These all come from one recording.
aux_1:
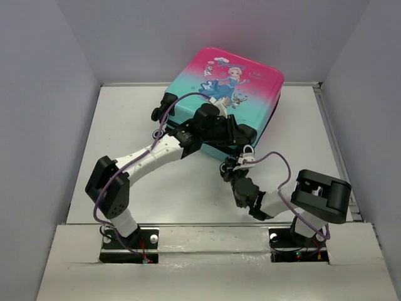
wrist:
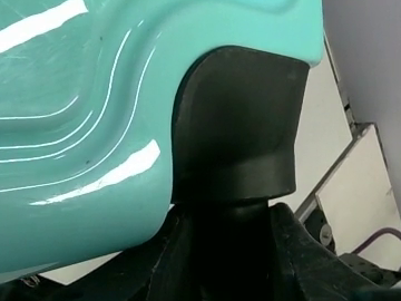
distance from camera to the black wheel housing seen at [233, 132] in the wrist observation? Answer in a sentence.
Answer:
It's 11.8 centimeters away.
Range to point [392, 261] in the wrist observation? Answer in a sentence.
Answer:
It's 70.9 centimeters away.
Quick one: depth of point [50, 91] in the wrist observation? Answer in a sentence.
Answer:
The camera is 9.1 centimeters from point [50, 91] in the wrist observation.
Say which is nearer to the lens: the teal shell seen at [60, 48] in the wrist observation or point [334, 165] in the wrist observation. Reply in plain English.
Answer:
Going with the teal shell seen at [60, 48] in the wrist observation.
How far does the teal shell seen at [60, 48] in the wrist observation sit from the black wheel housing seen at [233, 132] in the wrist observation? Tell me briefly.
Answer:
Just about 4.9 centimeters.
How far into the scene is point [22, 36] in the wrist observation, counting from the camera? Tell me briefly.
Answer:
About 8.8 centimeters from the camera.
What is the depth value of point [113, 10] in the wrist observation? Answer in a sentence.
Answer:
The camera is 9.6 centimeters from point [113, 10] in the wrist observation.
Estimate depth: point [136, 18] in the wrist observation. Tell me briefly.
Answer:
10.0 centimeters or so.
